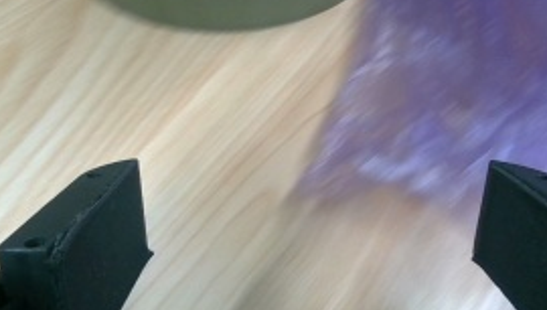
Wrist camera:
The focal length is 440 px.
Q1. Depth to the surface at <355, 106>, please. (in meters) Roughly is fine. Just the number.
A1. 0.17

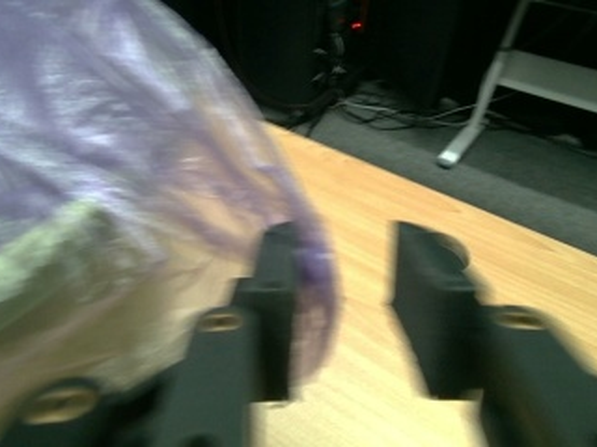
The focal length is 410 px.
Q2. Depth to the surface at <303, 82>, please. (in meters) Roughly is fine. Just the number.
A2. 1.65

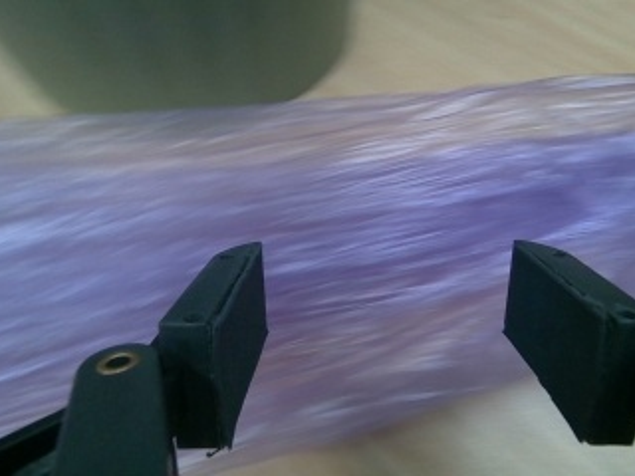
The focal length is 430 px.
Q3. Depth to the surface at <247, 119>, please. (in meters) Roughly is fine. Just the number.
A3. 0.19

